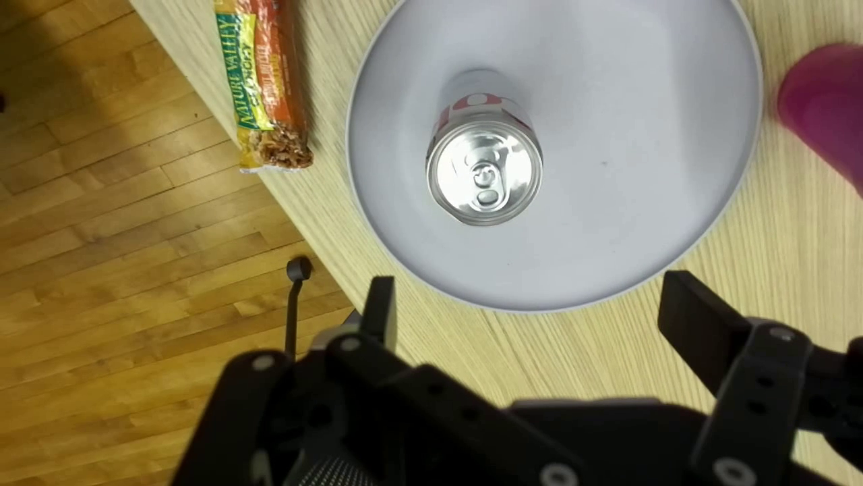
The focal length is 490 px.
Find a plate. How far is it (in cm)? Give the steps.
Location: (640, 175)
Endpoints: (347, 156), (749, 156)
Size in pixels = 749 - 347 = 402 px
Real size ≈ 26.3 cm
Depth = focal length · real size / size in pixels = 490 · 26.3 / 402 = 32.1 cm
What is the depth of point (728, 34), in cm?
28.4
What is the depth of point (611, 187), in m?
0.344
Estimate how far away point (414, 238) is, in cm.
36.5
